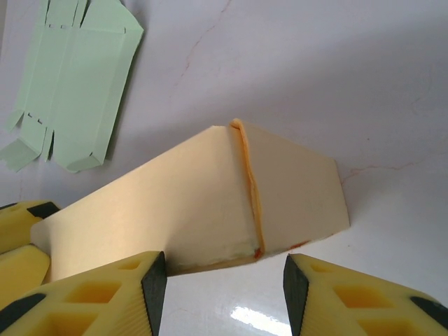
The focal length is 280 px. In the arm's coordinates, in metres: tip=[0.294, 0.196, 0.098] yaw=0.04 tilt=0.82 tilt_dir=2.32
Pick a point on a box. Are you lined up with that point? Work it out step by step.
Box: pixel (175, 203)
Where the gripper would land if lowered straight down: (226, 266)
Error right in the picture ≈ -0.012 m
Error up in the picture ≈ 0.022 m
Picture right, in the arm's axes = (cos(yaw), sin(yaw)) = (cos(0.04), sin(0.04)) = (0.999, 0.040)
Picture up, in the arm's axes = (-sin(yaw), cos(yaw)) = (-0.040, 0.999)
Move = error right · picture right + error up · picture up = -0.012 · (0.999, 0.040) + 0.022 · (-0.040, 0.999) = (-0.013, 0.021) m
New position = tip + move = (0.294, 0.196) + (-0.013, 0.021) = (0.281, 0.217) m
Distance to move = √((-0.013)² + 0.021²) = 0.025 m
Lined up (within 0.02 m)? 0.025 ≥ 0.02, so no
